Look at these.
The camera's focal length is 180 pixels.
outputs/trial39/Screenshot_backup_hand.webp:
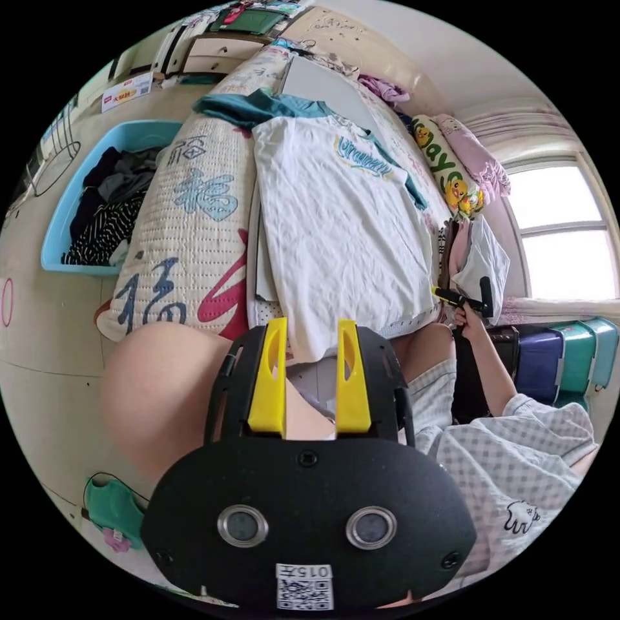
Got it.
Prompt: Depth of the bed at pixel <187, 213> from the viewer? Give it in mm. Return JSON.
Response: {"estimate_mm": 164}

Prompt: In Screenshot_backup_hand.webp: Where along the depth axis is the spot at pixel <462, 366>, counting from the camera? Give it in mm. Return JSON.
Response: {"estimate_mm": 880}

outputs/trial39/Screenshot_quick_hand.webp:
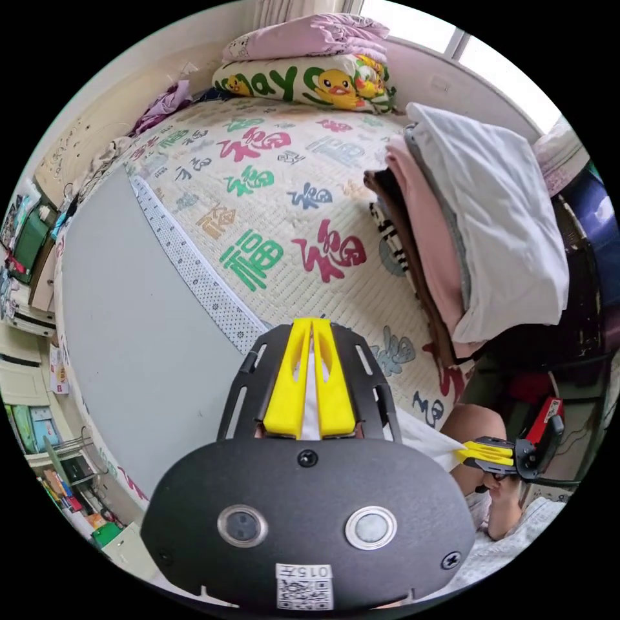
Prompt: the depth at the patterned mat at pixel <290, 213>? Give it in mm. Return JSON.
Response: {"estimate_mm": 317}

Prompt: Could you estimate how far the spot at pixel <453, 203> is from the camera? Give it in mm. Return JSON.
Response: {"estimate_mm": 165}

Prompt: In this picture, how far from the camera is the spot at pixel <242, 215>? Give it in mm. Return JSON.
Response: {"estimate_mm": 310}

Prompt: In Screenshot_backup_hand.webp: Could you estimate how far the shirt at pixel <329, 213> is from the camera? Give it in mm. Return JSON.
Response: {"estimate_mm": 266}

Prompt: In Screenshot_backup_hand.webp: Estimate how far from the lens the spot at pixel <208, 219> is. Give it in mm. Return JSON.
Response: {"estimate_mm": 177}

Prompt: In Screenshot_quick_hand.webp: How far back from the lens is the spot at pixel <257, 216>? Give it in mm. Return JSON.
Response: {"estimate_mm": 311}

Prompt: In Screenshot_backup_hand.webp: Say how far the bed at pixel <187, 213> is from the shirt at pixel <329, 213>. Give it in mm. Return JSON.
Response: {"estimate_mm": 208}

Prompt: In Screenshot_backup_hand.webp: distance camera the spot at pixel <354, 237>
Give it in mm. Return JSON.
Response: {"estimate_mm": 291}

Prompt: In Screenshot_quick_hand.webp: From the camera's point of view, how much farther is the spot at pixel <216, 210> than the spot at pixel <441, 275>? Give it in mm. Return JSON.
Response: {"estimate_mm": 75}

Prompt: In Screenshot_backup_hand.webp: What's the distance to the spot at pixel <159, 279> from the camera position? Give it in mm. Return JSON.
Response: {"estimate_mm": 150}

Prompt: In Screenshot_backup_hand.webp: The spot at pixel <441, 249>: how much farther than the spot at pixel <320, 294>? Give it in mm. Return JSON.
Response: {"estimate_mm": 394}

